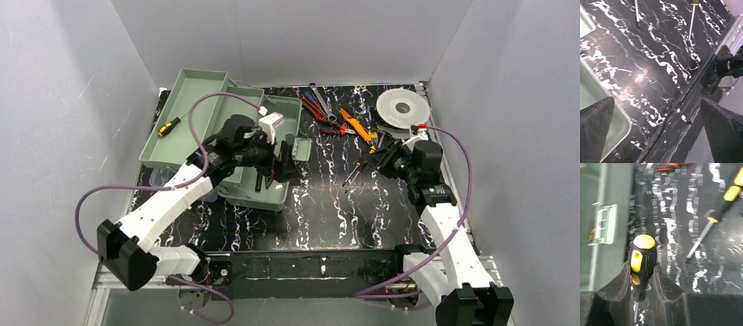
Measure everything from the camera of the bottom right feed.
**Question:** For this image, determine the depth of the spot at pixel column 628, row 196.
**Answer:** About 41.4 cm from the camera.

**Question:** Range to the black-and-yellow screwdriver at pixel column 642, row 253?
**Answer:** The black-and-yellow screwdriver at pixel column 642, row 253 sits about 12.3 cm away.

**Question:** Checking: how far is the spot at pixel column 689, row 178 from my camera right now?
**Answer:** Estimated at 33.0 cm.

